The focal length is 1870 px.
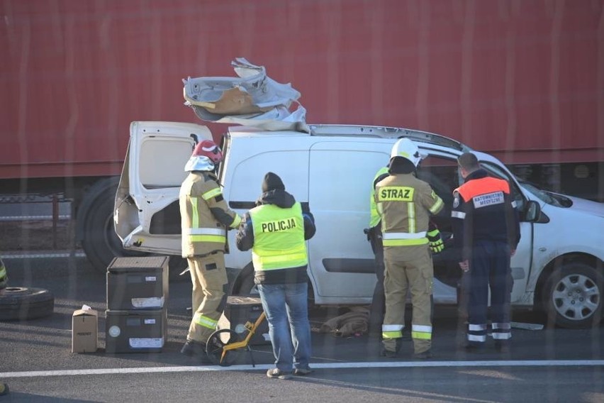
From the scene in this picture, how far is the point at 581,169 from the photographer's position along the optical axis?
24.3m

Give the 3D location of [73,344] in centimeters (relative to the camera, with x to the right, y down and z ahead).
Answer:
(-193, 120, 1578)

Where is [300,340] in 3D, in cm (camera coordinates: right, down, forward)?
(-1, 106, 1428)

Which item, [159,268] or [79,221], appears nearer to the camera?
[159,268]

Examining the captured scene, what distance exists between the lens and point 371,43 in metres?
23.5

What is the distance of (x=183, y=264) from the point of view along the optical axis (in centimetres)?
2217

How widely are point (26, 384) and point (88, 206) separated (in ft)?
28.3

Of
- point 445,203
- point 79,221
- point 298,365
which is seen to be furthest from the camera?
point 79,221

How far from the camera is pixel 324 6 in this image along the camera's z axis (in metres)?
23.4

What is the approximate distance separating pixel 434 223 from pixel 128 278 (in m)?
2.93

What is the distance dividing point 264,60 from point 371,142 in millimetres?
6643

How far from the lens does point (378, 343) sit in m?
16.3

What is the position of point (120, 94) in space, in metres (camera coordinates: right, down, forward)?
(-2.26, -1.33, 23.37)

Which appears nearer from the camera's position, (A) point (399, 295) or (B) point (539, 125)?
(A) point (399, 295)

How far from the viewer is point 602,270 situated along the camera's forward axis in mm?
16859

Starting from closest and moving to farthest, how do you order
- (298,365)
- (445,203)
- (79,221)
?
(298,365), (445,203), (79,221)

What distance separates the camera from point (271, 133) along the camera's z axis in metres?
17.2

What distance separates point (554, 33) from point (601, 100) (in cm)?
104

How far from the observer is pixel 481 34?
77.0ft

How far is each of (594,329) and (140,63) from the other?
8526mm

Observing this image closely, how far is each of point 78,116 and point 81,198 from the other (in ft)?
3.90

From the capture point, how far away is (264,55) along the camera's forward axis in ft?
76.9
